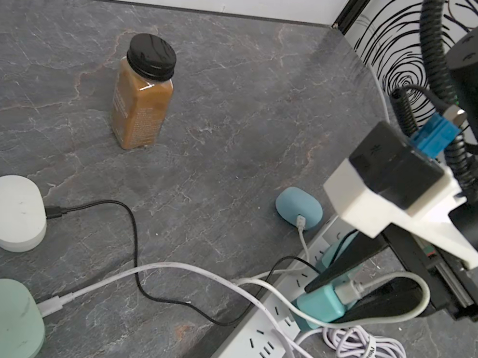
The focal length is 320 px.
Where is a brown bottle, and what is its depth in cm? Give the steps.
Pixel: (142, 96)
Edge pixels: (115, 87), (170, 98)
Apparent size = √((170 - 115)² + (98 - 87)²) = 56 px
Real size ≈ 5.3 cm
Depth = focal length × real size / apparent size = 320 × 5.3 / 56 = 30.3 cm
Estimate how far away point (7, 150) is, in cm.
30.4
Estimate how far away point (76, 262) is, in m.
0.285
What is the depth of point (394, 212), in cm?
17.5
